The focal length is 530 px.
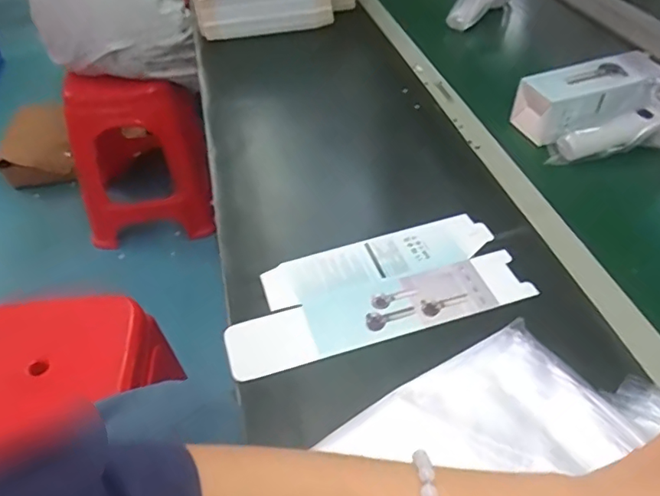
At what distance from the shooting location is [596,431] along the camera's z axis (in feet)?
1.20

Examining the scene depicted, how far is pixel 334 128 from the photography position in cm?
73.5

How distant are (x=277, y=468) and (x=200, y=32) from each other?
77.9 centimetres

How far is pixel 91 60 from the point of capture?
1179 millimetres

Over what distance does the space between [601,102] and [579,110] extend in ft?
0.09

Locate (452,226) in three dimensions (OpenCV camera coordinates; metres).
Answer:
(0.120, -0.021, 0.530)

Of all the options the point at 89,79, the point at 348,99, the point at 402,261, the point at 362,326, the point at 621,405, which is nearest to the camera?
the point at 621,405

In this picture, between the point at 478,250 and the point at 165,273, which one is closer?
the point at 478,250

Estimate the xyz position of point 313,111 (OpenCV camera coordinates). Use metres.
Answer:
(-0.024, -0.189, 0.732)

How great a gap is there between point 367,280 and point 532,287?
144mm

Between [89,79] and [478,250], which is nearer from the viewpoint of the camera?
[478,250]

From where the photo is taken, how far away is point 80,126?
4.198 feet

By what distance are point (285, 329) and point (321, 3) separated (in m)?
0.61

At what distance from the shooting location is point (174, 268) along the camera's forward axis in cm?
149.8

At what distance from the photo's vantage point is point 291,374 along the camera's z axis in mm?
434

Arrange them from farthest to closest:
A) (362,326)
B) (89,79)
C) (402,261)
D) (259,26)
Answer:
1. (89,79)
2. (259,26)
3. (402,261)
4. (362,326)

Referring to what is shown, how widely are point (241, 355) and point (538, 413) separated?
23.2cm

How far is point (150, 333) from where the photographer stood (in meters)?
0.85

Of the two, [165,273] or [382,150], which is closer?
[382,150]

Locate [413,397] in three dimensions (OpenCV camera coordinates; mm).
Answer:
(60, 108, 382)

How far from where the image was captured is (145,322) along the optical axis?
84.5cm

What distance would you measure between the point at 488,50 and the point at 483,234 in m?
0.49

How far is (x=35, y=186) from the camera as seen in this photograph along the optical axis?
65.40 inches
